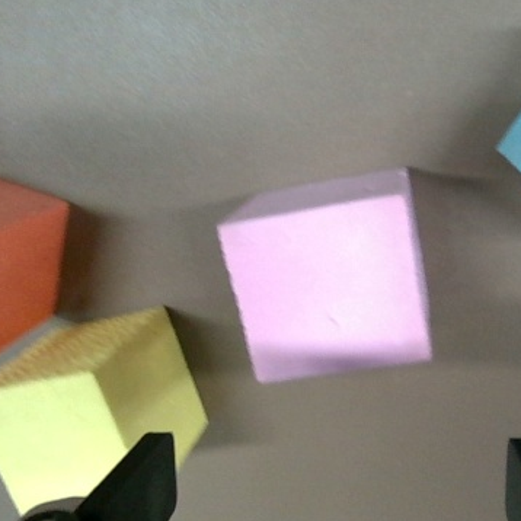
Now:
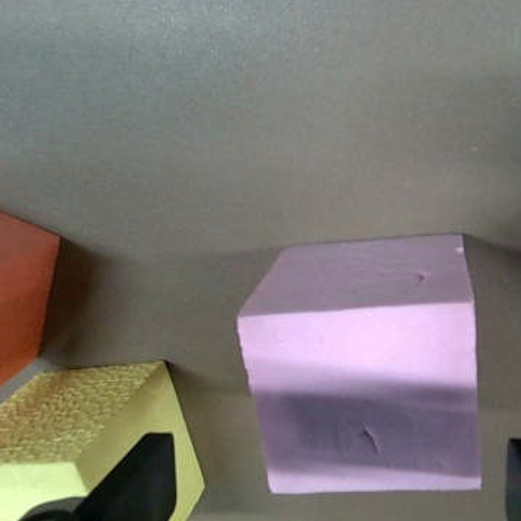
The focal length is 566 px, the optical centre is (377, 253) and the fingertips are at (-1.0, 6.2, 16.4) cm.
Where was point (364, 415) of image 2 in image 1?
[327, 300]
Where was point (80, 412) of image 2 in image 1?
[94, 344]
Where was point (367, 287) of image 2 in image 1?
[323, 198]
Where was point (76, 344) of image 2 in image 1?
[87, 299]
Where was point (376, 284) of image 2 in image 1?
[330, 196]
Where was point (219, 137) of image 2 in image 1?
[197, 102]
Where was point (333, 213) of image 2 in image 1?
[298, 158]
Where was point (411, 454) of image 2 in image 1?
[369, 332]
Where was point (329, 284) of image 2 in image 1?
[293, 201]
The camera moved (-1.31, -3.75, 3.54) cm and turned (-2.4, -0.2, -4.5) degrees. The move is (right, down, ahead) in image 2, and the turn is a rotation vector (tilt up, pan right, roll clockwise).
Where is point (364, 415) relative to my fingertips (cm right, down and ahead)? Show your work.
Match in image 1: (327, 300)
Lens distortion: small
Without the rotation = (327, 300) rotated by (2.4, 0.2, 4.5) degrees = (327, 272)
Disparity in y = 272 − 415 = -143 px
Pixels from centre = 272 − 253 = 19 px
Depth = (focal length × move down − pixels from centre × move ahead) ÷ disparity = (566 × (-3.75) − 19 × 3.54) ÷ (-143) = (-2122.5 − 67.26) ÷ (-143) = -2189.76 ÷ (-143) = 15.3 cm
Right of the camera = (x − centre x) × depth ÷ focal length = (364 − 377) × 15.3 ÷ 566 = -0.4 cm
Down from the camera = (y − centre y) × depth ÷ focal length = (415 − 253) × 15.3 ÷ 566 = 4.4 cm
Offset = (right, down, depth) − fingertips = (-0.4, 4.4, 15.3) − (-1.0, 6.2, 16.4) = (0.6, -1.8, -1.1) cm
Would closing now pinch that exact spot? no
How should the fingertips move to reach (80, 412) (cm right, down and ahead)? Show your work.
Match in image 1: (94, 344)
Lens distortion: small
Without the rotation = (94, 344) rotated by (2.4, 0.2, 4.5) degrees = (93, 298)
Disparity in y = 298 − 412 = -114 px
Pixels from centre = 298 − 253 = 45 px
Depth = (focal length × move down − pixels from centre × move ahead) ÷ disparity = (566 × (-3.75) − 45 × 3.54) ÷ (-114) = (-2122.5 − 159.3) ÷ (-114) = -2281.8 ÷ (-114) = 20.0 cm
Right of the camera = (x − centre x) × depth ÷ focal length = (80 − 377) × 20.0 ÷ 566 = -10.5 cm
Down from the camera = (y − centre y) × depth ÷ focal length = (412 − 253) × 20.0 ÷ 566 = 5.6 cm
Offset = (right, down, depth) − fingertips = (-10.5, 5.6, 20.0) − (-1.0, 6.2, 16.4) = (-9.5, -0.6, 3.6) cm
Would closing now pinch that exact spot? no
